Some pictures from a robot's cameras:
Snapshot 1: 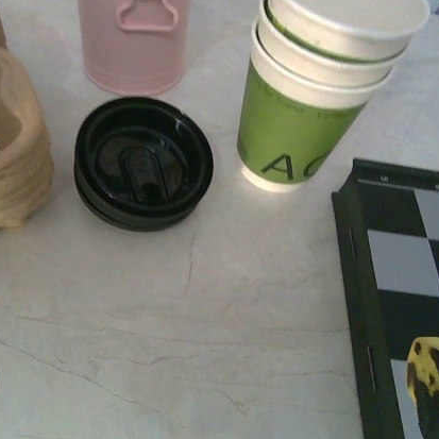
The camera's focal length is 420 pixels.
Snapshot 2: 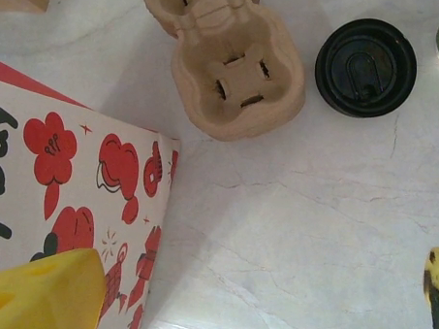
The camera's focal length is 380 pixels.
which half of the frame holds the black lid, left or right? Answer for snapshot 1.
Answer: Left.
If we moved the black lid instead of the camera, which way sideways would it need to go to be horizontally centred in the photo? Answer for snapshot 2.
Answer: Left.
